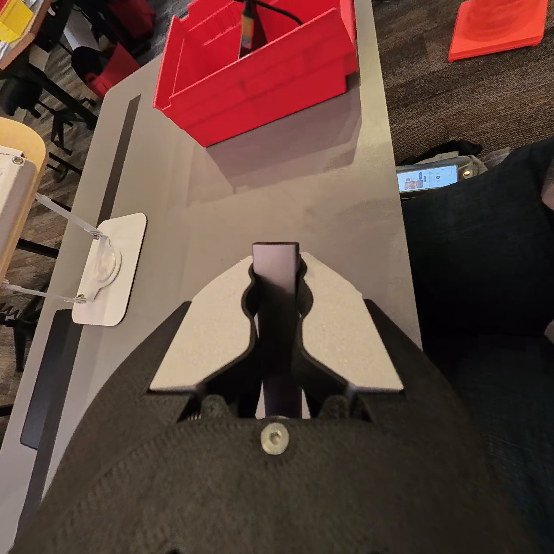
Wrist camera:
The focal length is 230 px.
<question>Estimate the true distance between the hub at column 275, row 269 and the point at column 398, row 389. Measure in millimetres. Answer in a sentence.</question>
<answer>The distance separating the hub at column 275, row 269 and the point at column 398, row 389 is roughly 65 mm.</answer>
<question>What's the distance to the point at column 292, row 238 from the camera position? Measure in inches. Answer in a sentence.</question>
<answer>The estimated depth of the point at column 292, row 238 from the camera is 12.4 in.</answer>
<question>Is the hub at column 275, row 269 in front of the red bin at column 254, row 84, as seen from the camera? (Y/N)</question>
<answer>Y</answer>
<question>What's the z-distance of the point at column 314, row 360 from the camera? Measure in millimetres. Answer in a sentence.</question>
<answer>Measured from the camera, the point at column 314, row 360 is 69 mm away.</answer>
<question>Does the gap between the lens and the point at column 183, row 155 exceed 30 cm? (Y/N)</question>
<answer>Y</answer>
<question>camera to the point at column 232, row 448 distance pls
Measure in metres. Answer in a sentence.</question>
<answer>From the viewpoint of this photo, the point at column 232, row 448 is 0.047 m away.</answer>
